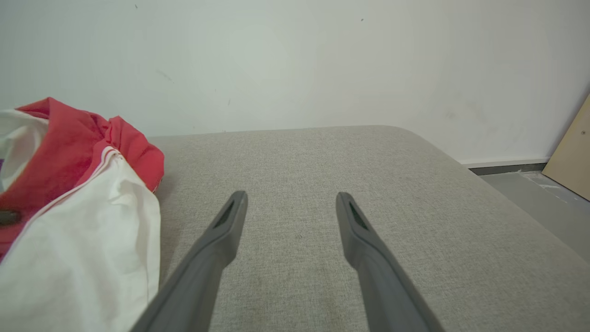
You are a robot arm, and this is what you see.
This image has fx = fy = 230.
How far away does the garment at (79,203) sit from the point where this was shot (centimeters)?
16.7cm.
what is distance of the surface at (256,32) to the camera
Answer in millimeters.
558mm.
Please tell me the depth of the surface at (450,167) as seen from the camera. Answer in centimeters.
32.6cm.
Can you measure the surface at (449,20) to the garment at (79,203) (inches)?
32.9in.
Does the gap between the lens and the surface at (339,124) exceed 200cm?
Nope.
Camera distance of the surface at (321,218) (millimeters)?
222mm.
